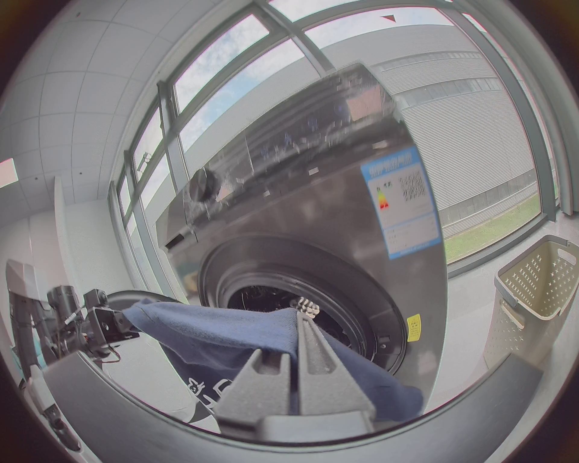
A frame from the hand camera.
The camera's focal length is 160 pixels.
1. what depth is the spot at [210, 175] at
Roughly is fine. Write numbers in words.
Twenty-three centimetres.
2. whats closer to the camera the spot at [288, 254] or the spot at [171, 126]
The spot at [288, 254].
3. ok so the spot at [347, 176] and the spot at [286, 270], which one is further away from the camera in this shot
The spot at [286, 270].
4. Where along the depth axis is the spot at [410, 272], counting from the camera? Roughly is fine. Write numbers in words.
Sixteen centimetres.
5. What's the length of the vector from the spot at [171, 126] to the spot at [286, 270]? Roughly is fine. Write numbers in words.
One hundred ninety-seven centimetres.
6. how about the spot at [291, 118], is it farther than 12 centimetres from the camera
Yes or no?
Yes.
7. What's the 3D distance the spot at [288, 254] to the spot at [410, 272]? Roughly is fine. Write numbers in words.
Sixteen centimetres.
